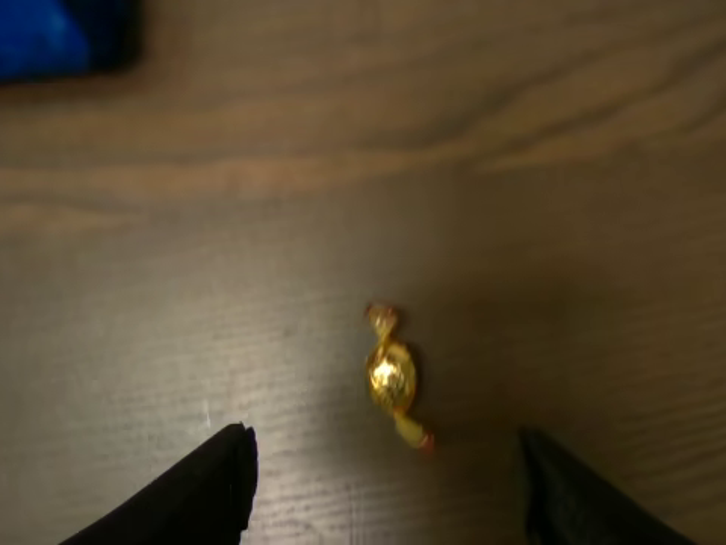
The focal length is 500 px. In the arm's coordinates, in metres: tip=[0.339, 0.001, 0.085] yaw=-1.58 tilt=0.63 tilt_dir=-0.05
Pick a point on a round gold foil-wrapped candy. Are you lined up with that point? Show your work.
Round gold foil-wrapped candy: pixel (390, 370)
Spot straight below the gripper: (385, 391)
Gap right in the picture ≈ 0.002 m
Gap up in the picture ≈ 0.008 m
Picture right, in the arm's axes = (cos(yaw), sin(yaw)) = (cos(-1.58), sin(-1.58)) = (-0.009, -1.000)
Picture up, in the arm's axes = (-sin(yaw), cos(yaw)) = (1.000, -0.009)
Move = gap right × picture right + gap up × picture up = 0.002 × (-0.009, -1.000) + 0.008 × (1.000, -0.009) = (0.008, -0.002) m
Goal = tip + move = (0.339, 0.001) + (0.008, -0.002) = (0.347, -0.001) m
Distance to move = √(0.008² + (-0.002)²) = 0.008 m
Lined up (within 0.02 m)? 0.008 < 0.02, so yes
